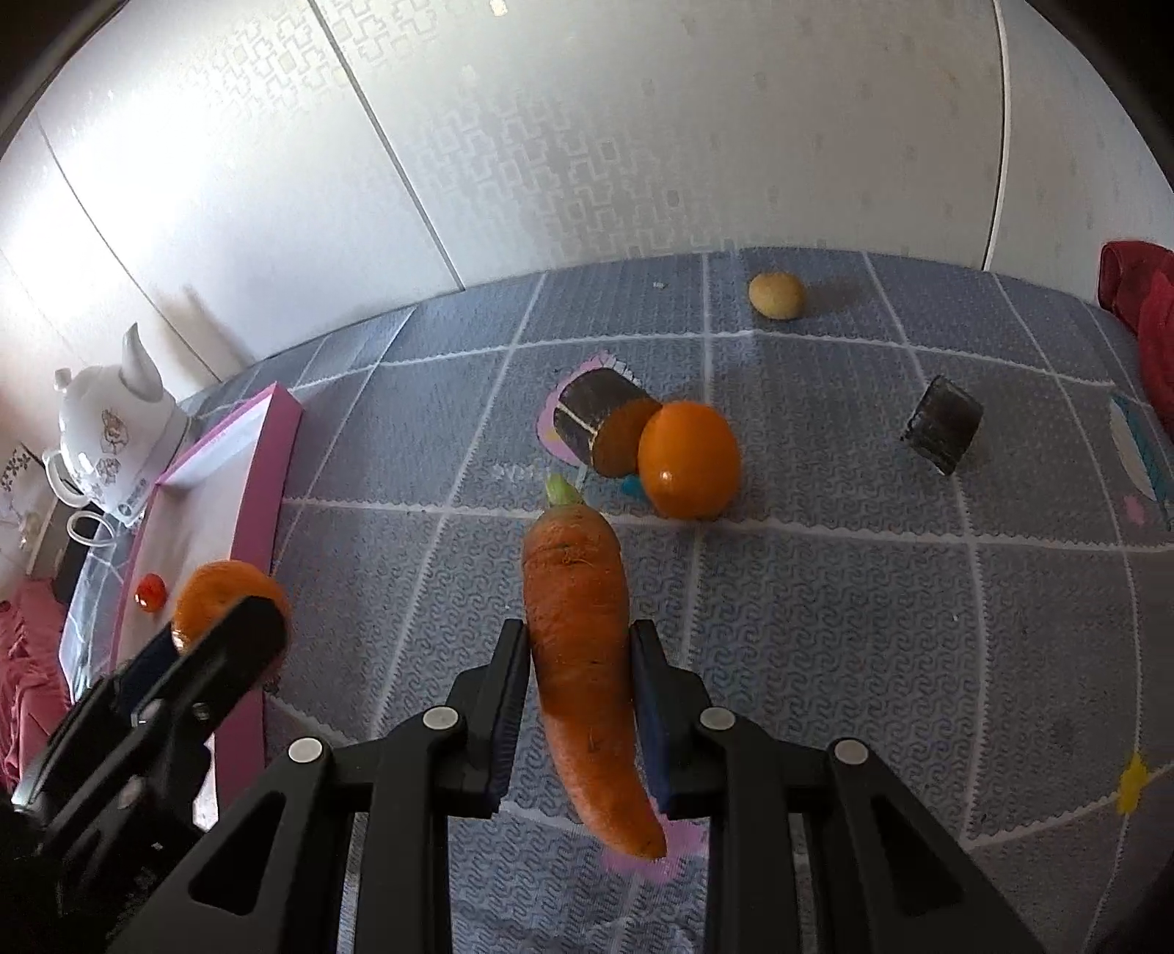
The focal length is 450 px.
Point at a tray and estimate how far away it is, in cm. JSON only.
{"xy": [213, 505], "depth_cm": 26.5}
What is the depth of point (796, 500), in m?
0.148
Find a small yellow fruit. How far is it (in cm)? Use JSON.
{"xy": [776, 293], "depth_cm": 18.3}
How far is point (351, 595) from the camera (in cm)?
18.3
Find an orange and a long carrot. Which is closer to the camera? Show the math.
Orange: pixel (690, 461), depth ≈ 13.8 cm
Long carrot: pixel (572, 571), depth ≈ 11.8 cm
Depths: 11.8 < 13.8
Closer to the camera: long carrot
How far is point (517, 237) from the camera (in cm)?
26.7
